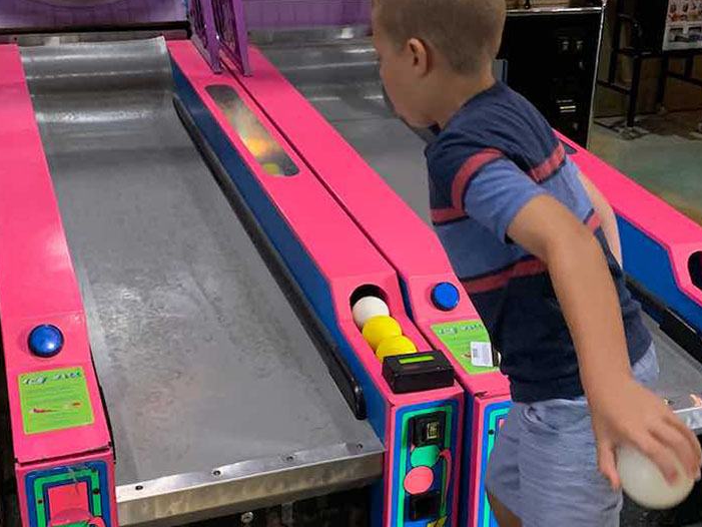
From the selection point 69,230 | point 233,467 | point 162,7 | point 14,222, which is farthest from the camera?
point 162,7

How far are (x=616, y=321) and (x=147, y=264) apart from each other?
1.78 m

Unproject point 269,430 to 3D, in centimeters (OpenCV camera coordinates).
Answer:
(-16, 34, 208)

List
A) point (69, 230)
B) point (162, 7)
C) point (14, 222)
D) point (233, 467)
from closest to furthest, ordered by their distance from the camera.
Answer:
point (233, 467), point (14, 222), point (69, 230), point (162, 7)

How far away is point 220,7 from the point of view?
379 centimetres

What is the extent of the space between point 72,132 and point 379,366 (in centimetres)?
177

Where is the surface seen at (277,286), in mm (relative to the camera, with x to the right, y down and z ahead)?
(-187, 57, 2616)

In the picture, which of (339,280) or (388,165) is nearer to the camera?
(339,280)

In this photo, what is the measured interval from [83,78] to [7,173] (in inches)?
44.4

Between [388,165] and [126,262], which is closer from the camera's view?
[126,262]

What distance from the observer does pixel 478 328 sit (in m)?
2.21

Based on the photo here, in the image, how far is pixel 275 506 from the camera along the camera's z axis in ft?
6.75

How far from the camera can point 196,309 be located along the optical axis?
2501mm

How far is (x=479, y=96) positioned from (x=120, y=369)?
1.26 m

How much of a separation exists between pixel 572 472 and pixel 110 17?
291 cm

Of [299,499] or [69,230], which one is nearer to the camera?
[299,499]

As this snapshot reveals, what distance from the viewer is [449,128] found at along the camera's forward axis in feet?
4.13

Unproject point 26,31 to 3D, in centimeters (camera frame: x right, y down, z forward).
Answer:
(-116, -83, 363)

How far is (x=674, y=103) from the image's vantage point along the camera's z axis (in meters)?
6.17

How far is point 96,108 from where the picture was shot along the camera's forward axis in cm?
351

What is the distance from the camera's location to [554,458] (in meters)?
1.42

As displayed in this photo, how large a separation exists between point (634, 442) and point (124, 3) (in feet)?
10.5

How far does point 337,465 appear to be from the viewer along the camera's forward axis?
197cm
